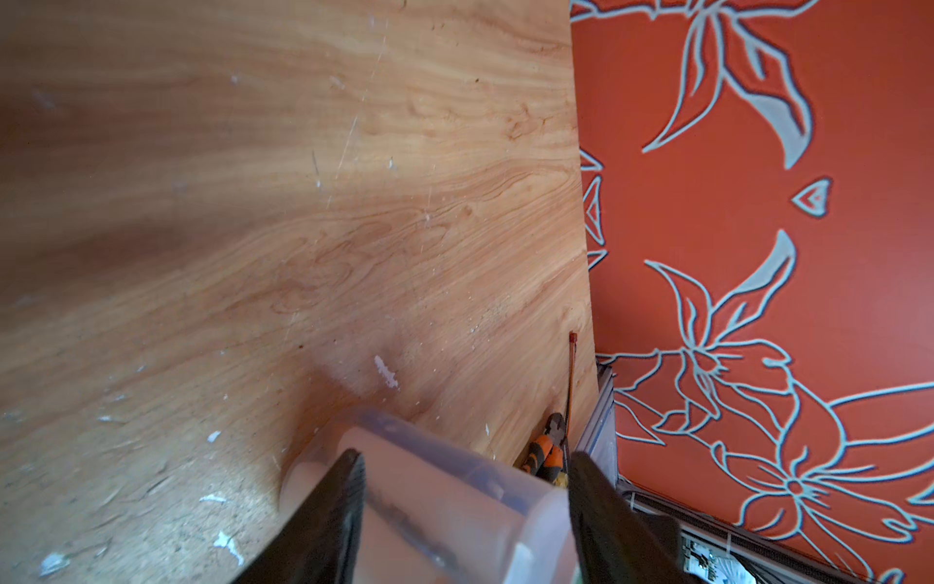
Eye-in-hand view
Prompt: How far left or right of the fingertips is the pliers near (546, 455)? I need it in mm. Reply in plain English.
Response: Centering the tool tip on the pliers near (546, 455) calls for a sideways translation of 84mm to the right.

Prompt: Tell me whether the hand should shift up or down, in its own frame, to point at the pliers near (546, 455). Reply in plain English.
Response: To aim directly at the pliers near (546, 455), the end effector must shift, in its own frame, down.

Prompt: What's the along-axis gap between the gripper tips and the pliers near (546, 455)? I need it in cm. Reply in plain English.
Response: To be level with the pliers near (546, 455), the gripper must still advance 18.4cm.

